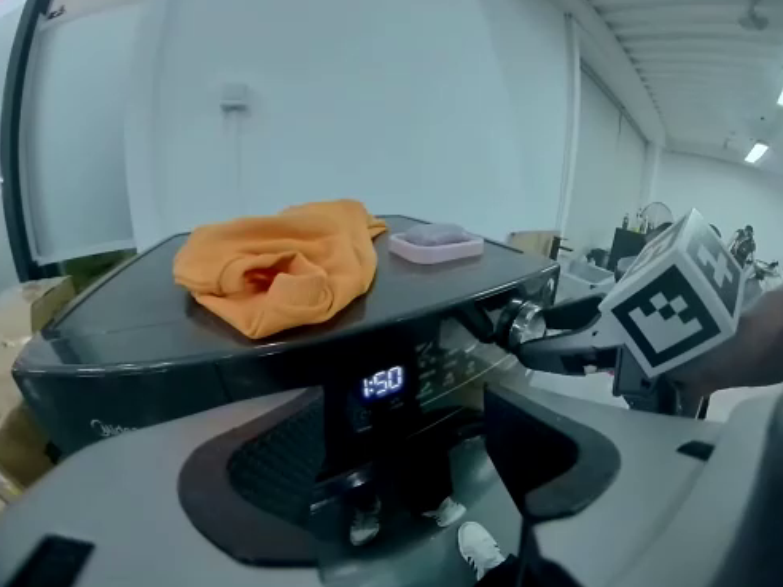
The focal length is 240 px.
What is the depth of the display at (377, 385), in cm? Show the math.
Actual size: about 3.4 cm
Edges: (361, 391), (404, 377)
Size in the image = sqrt((404 - 361)^2 + (391 - 377)^2) = 45 px
Depth = focal length * actual size / size in the image = 240 * 3.4 / 45 = 18.1 cm
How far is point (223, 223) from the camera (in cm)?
19.3
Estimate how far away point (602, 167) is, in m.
2.178
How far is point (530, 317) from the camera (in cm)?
24.9
